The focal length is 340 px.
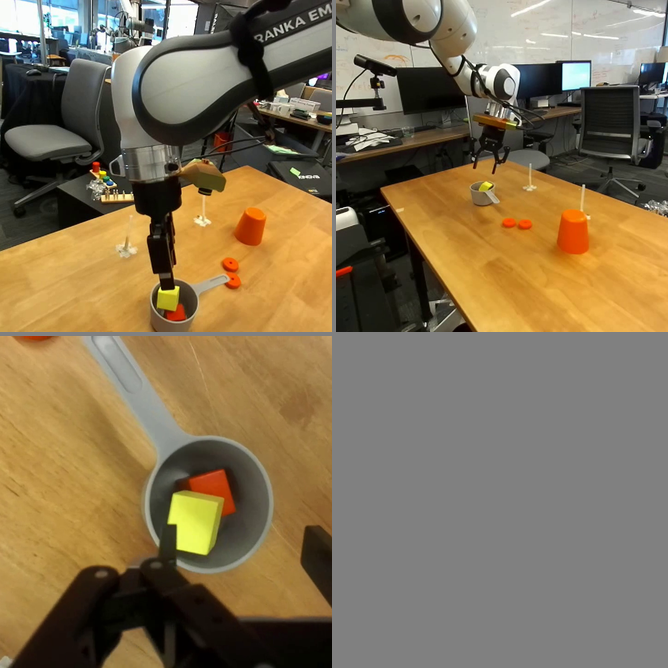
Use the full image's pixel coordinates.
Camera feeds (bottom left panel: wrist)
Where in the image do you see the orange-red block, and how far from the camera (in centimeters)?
(213, 485), 23.9 centimeters

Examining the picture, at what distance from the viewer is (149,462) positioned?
261 mm

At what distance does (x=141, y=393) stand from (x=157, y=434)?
0.03m

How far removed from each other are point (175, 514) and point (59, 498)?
0.09 meters

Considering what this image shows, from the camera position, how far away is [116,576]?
0.378 ft

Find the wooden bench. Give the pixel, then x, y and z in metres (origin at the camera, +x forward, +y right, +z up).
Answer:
[20,474], at (0.240, -0.101, 0.019)

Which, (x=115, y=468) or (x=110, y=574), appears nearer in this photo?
(x=110, y=574)

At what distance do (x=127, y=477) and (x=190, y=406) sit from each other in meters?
0.08

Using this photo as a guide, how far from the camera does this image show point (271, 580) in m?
0.29

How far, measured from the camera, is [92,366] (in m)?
0.25

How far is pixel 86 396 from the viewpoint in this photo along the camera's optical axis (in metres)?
0.25

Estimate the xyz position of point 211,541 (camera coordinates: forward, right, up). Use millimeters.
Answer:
(229, 31, -27)

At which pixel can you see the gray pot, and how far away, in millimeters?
[249,529], 240 millimeters

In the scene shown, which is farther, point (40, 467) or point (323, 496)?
point (323, 496)

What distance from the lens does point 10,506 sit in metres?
0.24

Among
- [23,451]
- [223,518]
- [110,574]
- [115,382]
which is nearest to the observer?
[110,574]

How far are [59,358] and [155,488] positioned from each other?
114 millimetres

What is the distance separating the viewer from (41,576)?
0.809 feet

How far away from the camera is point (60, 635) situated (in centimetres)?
8.8

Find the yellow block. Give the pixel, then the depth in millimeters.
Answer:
[197,520], 221 millimeters

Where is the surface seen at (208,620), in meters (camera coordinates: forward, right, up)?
(0.086, 0.011, -0.030)
